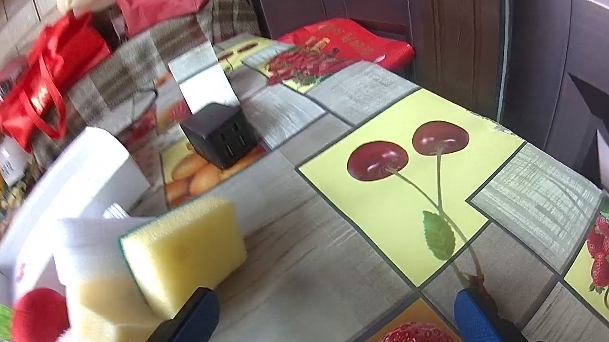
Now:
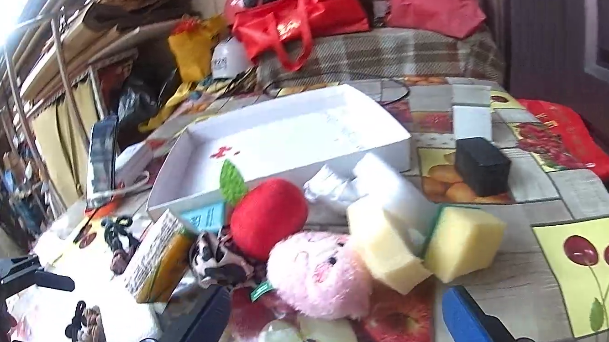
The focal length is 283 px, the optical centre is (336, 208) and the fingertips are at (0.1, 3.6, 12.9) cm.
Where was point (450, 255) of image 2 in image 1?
[155, 289]
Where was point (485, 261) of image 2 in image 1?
[234, 257]
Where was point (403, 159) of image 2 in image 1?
[137, 180]
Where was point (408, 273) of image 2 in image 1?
[122, 341]
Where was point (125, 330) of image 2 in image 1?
out of view
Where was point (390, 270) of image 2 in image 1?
out of view
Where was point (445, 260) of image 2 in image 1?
[156, 297]
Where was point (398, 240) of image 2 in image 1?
[93, 313]
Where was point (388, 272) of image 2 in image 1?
out of view
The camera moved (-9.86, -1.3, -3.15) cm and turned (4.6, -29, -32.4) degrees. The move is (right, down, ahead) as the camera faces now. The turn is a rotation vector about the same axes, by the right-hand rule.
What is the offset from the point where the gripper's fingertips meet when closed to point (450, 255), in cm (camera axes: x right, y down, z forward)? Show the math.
Same point in image 1: (155, 289)
Lens distortion: too large to triangulate
Depth ~ 15.6 cm
Right of the camera ~ 6.7 cm
Down from the camera ~ 2.8 cm
Offset = (right, down, depth) - fingertips = (6.7, 2.8, 15.6) - (0.1, 3.6, 12.9) = (6.6, -0.8, 2.7) cm
Between the fingers? no
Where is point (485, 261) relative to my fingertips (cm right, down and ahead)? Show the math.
Same point in image 1: (234, 257)
Lens distortion: too large to triangulate
Depth ~ 17.6 cm
Right of the camera ~ 10.5 cm
Down from the camera ~ 3.7 cm
Offset = (right, down, depth) - fingertips = (10.5, 3.7, 17.6) - (0.1, 3.6, 12.9) = (10.4, 0.1, 4.7) cm
Between the fingers? no
